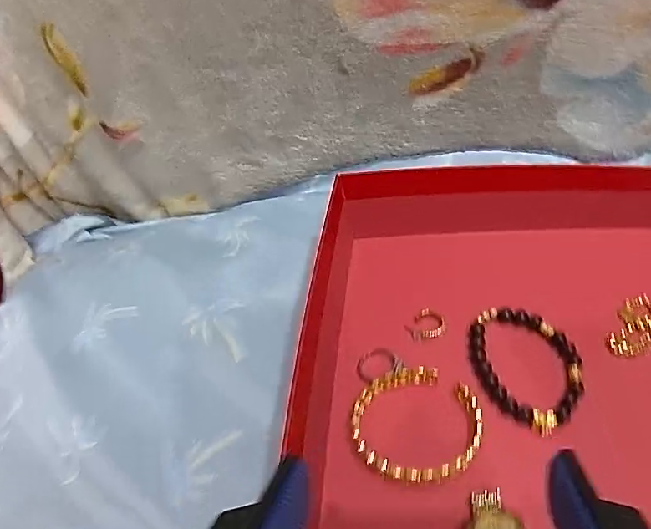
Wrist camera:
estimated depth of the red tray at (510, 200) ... 29.0 centimetres
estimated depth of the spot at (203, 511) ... 21.1 centimetres
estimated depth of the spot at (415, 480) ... 19.8 centimetres
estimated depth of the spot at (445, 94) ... 34.4 centimetres
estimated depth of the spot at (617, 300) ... 24.8 centimetres
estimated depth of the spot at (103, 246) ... 40.2 centimetres
